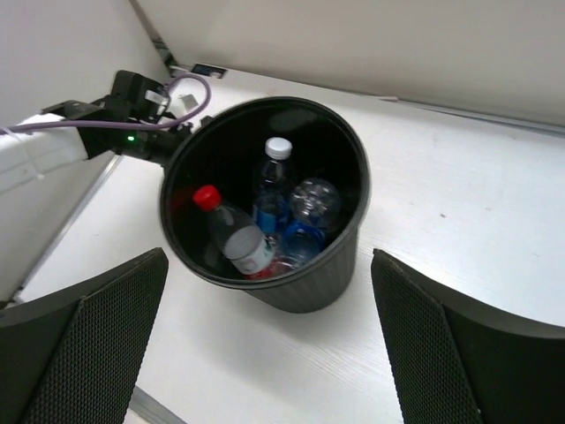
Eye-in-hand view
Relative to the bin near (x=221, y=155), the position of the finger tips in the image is lower.
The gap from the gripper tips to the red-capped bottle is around 34.2 cm.
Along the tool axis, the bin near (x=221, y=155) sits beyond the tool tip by 28.0 cm.
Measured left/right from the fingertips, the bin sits 7.9 cm to the left.
